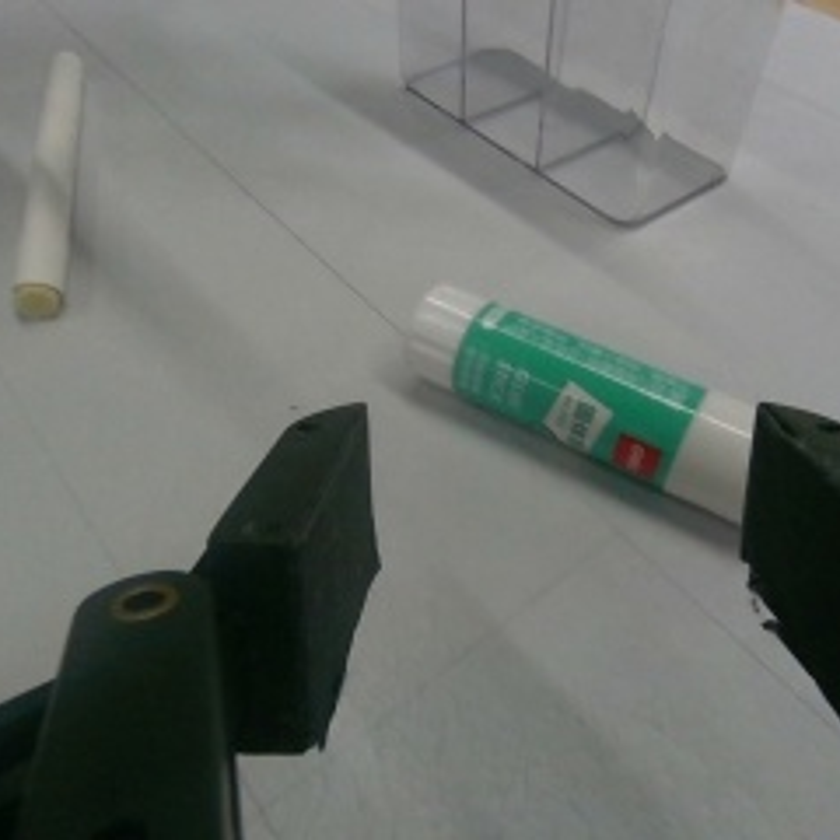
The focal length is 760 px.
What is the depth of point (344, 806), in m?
0.135
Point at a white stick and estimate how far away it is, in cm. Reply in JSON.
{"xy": [54, 166], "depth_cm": 24.3}
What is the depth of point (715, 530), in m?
0.176
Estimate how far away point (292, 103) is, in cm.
29.4
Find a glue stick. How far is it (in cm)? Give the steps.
Location: (659, 428)
Edges: (566, 442), (606, 348)
Apparent size = sqrt((606 - 566)**2 + (442 - 348)**2) = 102 px
Real size ~ 2.3 cm
Depth = focal length * real size / apparent size = 760 * 2.3 / 102 = 17.1 cm
